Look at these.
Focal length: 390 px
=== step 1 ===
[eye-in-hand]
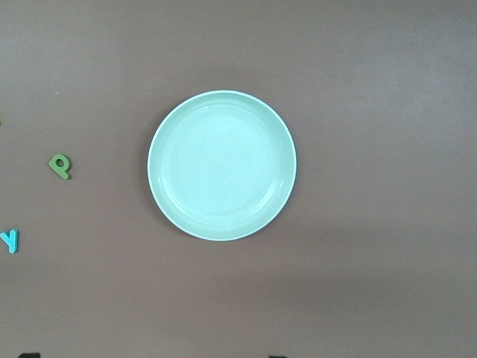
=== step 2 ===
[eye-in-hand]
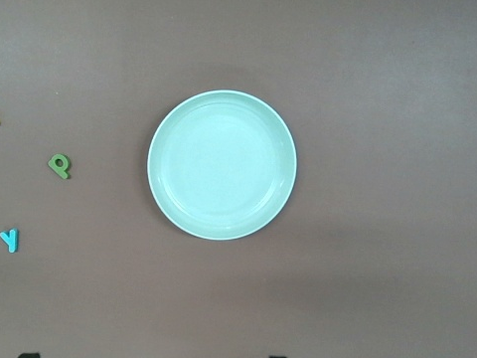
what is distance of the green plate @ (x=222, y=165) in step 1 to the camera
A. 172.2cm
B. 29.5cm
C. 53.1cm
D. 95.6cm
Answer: C
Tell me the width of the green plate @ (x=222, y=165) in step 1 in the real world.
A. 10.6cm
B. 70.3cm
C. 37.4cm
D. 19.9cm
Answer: D
